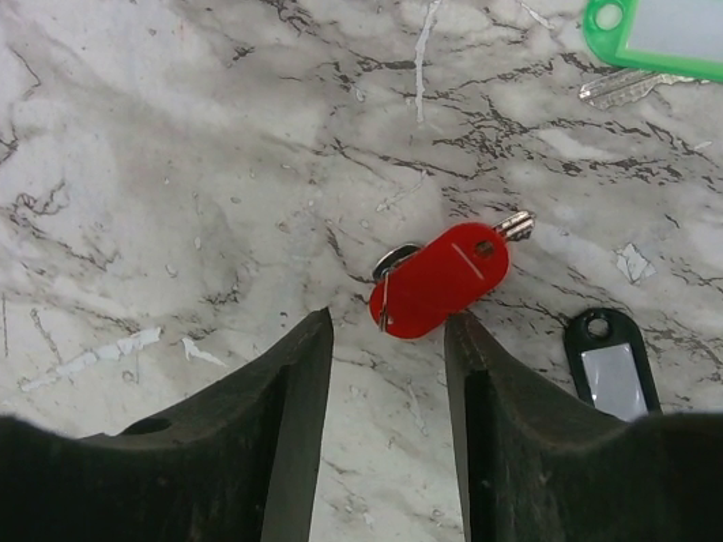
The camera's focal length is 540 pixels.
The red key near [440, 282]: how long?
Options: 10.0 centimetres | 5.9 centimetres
5.9 centimetres
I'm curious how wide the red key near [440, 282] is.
2.3 centimetres
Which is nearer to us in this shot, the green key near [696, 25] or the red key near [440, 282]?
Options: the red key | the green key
the green key
